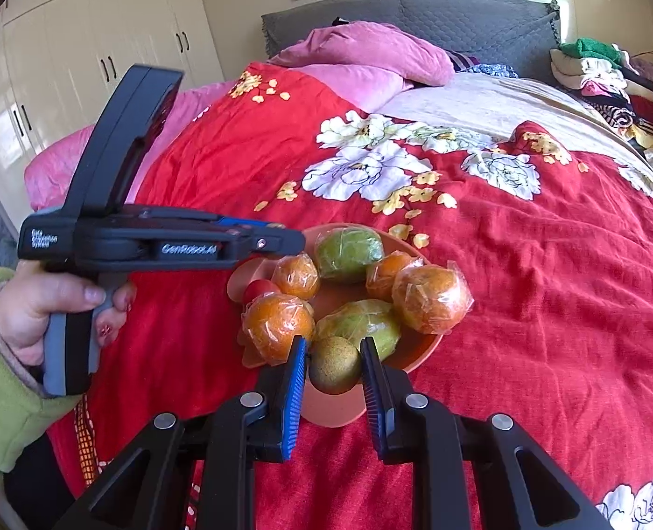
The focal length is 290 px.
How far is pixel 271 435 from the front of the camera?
0.062 meters

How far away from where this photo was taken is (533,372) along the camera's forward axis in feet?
0.421

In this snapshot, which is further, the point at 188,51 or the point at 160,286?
the point at 188,51

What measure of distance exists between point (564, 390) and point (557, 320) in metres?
0.055

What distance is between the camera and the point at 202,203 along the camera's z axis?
0.378 metres

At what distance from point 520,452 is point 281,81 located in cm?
54.7

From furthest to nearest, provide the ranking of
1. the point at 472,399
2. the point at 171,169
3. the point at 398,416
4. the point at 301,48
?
the point at 301,48, the point at 171,169, the point at 472,399, the point at 398,416

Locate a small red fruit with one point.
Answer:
(262,290)

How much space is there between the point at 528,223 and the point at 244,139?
38.7 centimetres

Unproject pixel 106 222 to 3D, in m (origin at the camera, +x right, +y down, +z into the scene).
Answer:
(-0.100, -0.021, 0.101)

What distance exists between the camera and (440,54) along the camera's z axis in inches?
28.59

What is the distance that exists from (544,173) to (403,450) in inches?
14.49

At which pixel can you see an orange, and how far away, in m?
(278, 325), 0.153 m

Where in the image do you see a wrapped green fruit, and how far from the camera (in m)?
[360, 325], 0.156 m

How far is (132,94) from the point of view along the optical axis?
96mm

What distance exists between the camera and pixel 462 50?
126.0 cm

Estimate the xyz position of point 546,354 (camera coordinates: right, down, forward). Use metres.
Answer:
(0.142, 0.056, 0.138)

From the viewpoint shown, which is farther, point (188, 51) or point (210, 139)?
point (188, 51)

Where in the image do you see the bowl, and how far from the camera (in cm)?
(423,341), 15.6 cm

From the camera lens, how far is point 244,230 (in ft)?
0.489

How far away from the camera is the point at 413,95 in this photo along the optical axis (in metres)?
0.727
